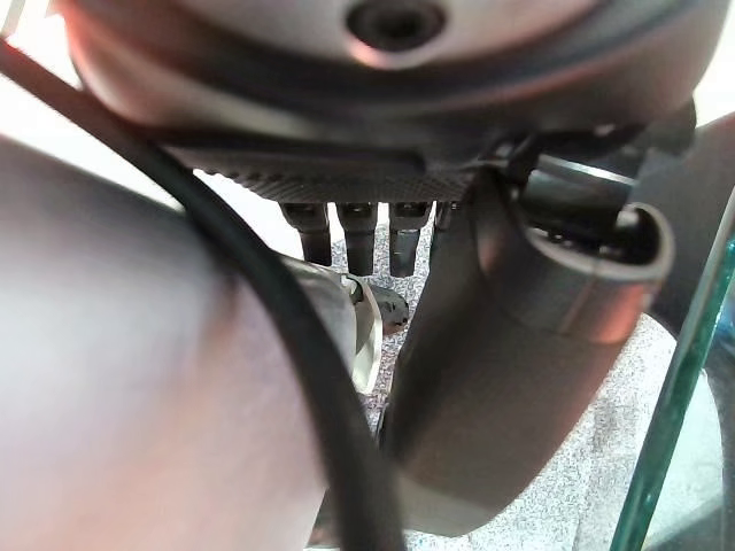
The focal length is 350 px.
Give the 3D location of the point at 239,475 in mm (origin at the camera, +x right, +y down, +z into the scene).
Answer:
(-28, 36, 69)

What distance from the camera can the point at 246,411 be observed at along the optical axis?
0.229ft

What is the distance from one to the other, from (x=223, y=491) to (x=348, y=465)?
2.6cm

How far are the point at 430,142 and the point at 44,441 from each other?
0.066m

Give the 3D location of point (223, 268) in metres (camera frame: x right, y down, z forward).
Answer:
(-0.028, -0.004, 0.062)

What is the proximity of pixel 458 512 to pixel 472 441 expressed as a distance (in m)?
0.024

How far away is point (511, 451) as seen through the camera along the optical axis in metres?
0.070

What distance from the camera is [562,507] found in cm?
58.6

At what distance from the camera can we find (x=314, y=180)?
71 millimetres

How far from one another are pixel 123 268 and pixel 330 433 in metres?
0.043

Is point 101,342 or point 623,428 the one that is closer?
point 101,342

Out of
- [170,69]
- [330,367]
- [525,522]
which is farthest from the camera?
[525,522]

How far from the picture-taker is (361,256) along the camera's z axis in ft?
0.565

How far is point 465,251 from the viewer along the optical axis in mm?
61

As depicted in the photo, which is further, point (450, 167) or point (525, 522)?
point (525, 522)

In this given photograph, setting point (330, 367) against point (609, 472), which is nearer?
point (330, 367)

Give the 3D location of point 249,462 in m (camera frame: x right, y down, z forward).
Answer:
(-0.027, 0.035, 0.071)

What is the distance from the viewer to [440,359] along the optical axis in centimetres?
6.6

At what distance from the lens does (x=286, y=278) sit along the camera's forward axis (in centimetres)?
6.6

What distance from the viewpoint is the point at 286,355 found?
2.77 inches

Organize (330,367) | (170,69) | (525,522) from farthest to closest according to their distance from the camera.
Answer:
(525,522)
(330,367)
(170,69)
